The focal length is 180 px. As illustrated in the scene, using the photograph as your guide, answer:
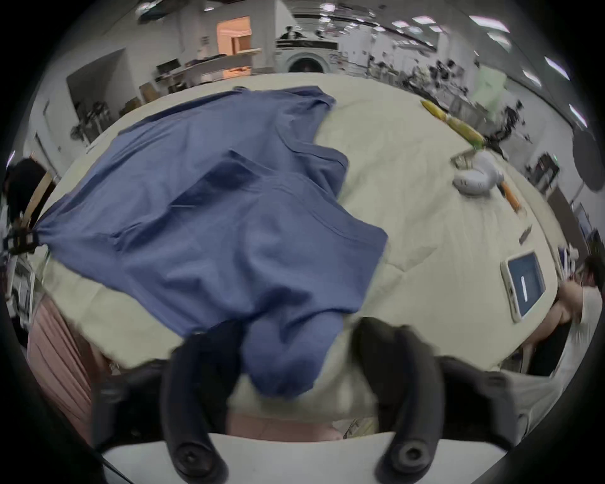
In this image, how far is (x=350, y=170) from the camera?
0.576 ft

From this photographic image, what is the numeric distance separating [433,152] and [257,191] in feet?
1.003

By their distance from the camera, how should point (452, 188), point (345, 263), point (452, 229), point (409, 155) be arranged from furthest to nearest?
point (409, 155), point (452, 188), point (452, 229), point (345, 263)

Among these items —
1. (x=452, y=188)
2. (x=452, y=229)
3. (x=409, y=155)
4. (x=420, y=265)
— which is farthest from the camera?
(x=409, y=155)

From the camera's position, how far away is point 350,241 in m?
0.105

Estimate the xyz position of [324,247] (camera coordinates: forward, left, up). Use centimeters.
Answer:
(10.1, -1.2, -0.3)

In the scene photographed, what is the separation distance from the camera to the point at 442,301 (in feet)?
0.358

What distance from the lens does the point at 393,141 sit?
0.226m

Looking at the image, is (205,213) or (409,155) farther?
(409,155)

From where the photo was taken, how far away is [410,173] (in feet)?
0.606

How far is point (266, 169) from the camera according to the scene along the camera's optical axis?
12.2 cm

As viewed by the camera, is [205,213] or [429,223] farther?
[429,223]

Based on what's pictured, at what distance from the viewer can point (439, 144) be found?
0.844 ft

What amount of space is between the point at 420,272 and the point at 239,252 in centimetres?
13.9

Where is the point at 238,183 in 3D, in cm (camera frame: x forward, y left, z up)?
(12.0, 4.7, 4.3)

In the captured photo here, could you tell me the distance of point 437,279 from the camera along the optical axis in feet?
0.389

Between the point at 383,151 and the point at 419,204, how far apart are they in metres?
0.095

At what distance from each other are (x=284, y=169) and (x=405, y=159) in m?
0.176

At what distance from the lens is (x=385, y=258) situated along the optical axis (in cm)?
12.4

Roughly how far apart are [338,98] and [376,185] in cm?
30.4

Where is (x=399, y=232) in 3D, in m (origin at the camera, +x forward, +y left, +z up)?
(0.139, -0.083, 0.009)

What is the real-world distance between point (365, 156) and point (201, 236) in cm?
19.6
